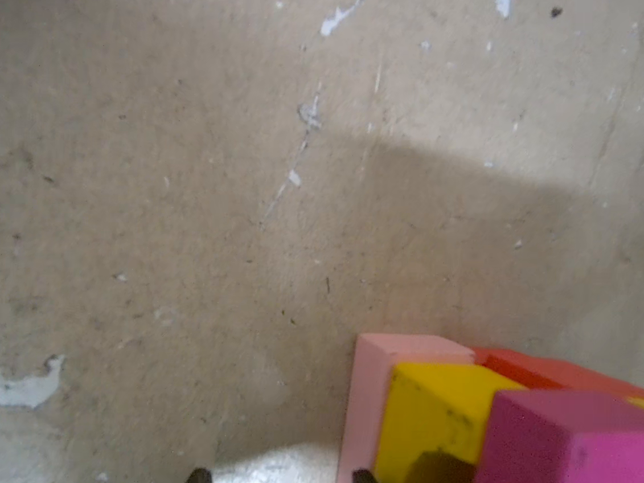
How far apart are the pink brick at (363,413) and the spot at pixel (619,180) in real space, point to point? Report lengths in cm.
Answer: 12.1
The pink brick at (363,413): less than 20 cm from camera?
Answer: Yes.
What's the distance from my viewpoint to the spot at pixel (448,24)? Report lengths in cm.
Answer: 11.5
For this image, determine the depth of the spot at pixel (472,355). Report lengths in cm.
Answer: 10.7
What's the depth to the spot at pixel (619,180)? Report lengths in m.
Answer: 0.150
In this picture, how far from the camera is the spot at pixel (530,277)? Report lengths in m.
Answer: 0.136
